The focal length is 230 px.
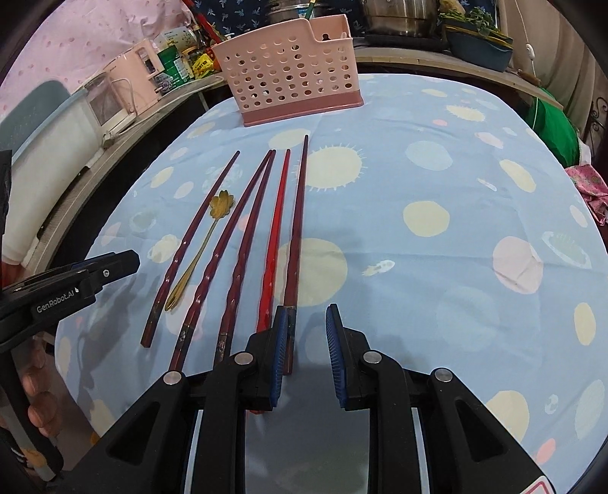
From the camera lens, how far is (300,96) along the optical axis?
10.76 inches

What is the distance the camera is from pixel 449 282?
12.3 cm

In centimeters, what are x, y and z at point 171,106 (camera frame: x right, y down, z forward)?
(-31.3, -34.9, 40.2)

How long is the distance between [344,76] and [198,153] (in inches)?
9.43

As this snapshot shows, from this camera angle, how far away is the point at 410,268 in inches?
5.35

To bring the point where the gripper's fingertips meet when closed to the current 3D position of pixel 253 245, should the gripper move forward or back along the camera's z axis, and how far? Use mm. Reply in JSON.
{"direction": "forward", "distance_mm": 46}

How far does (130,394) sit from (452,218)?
284mm

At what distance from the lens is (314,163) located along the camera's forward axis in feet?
0.709

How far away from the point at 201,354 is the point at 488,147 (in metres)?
0.331

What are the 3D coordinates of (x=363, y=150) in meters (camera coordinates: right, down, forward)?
(0.056, -0.103, 0.211)

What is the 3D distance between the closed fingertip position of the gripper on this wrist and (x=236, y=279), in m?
0.060

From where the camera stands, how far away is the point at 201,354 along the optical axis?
0.443 feet

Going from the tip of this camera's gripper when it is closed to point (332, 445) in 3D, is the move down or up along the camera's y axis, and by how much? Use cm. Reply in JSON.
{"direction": "down", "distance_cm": 6.1}

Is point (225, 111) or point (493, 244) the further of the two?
point (225, 111)

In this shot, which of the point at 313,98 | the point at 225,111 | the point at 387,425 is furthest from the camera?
the point at 225,111

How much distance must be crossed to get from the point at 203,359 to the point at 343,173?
184 mm

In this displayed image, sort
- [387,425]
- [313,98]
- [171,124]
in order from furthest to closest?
[171,124]
[313,98]
[387,425]

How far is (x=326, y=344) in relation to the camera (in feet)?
0.407

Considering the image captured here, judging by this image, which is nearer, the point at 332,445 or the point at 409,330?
the point at 332,445

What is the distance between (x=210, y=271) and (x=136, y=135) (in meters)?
0.415

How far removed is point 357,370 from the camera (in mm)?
74

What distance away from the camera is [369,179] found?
0.611ft

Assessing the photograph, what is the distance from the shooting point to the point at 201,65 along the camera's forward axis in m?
0.680

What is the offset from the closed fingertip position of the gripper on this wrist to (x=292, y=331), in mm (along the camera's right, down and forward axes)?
(-9, 8, 3)

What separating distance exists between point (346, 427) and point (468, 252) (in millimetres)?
130

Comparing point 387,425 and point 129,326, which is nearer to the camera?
point 387,425

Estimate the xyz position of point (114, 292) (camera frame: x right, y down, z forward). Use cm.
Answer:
(-20.5, 3.9, 18.9)
